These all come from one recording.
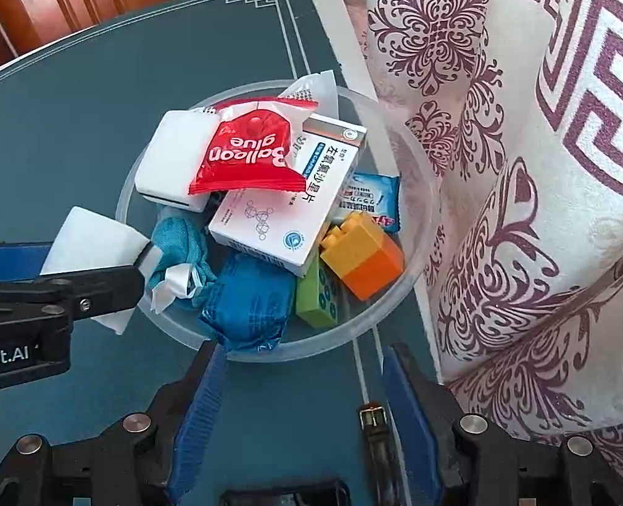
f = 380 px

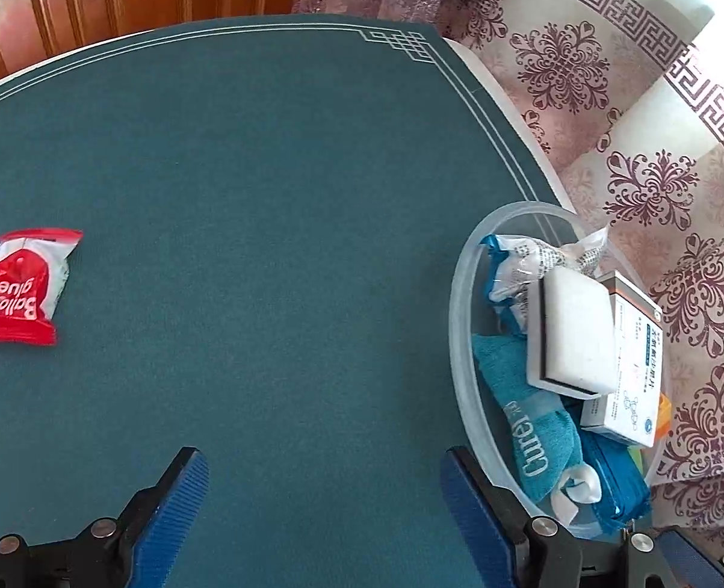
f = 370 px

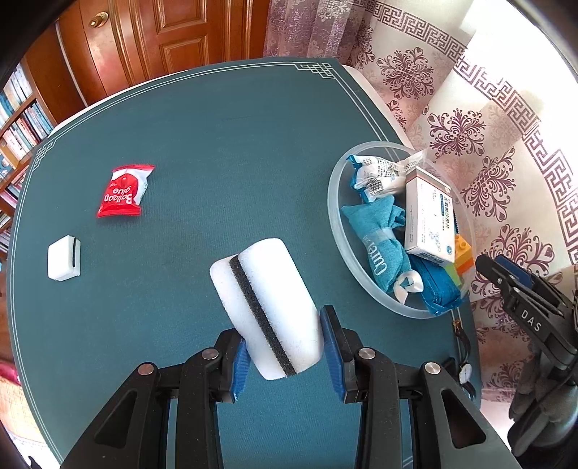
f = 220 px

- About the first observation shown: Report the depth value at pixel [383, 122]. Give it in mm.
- 273 mm
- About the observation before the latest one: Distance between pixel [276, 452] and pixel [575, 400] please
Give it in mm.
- 172 mm
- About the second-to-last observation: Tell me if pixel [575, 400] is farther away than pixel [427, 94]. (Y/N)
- N
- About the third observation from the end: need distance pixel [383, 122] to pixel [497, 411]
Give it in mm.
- 214 mm
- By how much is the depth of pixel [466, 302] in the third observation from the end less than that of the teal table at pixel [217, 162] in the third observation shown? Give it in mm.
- 79 mm
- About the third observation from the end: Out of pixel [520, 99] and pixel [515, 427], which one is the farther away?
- Pixel [520, 99]
